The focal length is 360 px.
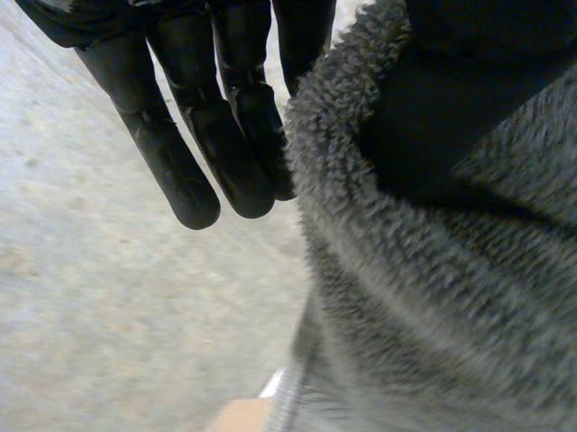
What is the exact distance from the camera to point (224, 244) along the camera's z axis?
0.580 meters

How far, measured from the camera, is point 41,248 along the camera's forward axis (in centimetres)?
49.7

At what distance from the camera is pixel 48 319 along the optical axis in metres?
0.489

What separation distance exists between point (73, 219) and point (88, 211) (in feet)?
0.076

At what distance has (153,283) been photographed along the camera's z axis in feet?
1.764

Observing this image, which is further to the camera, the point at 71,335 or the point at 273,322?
the point at 273,322

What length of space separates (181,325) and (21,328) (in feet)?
0.691

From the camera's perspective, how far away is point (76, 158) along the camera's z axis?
1.728 feet

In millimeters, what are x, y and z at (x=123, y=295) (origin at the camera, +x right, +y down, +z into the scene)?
(-245, 114, 522)

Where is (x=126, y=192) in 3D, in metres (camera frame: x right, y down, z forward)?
(-0.251, -0.041, 0.543)

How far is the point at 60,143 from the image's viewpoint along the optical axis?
523 millimetres

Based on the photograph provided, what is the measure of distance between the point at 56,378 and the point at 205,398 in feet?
0.680

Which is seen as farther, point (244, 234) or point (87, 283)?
point (244, 234)

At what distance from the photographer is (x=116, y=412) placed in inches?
19.67

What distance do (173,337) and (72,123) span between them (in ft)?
1.182

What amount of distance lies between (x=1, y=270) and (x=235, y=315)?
33.1 cm

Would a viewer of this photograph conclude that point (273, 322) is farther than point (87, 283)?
Yes

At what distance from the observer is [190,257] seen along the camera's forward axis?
0.560m

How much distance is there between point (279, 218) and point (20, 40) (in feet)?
1.566

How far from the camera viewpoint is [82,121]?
1.761 feet

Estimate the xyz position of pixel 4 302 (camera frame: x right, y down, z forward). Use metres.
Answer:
(-0.386, 0.114, 0.476)
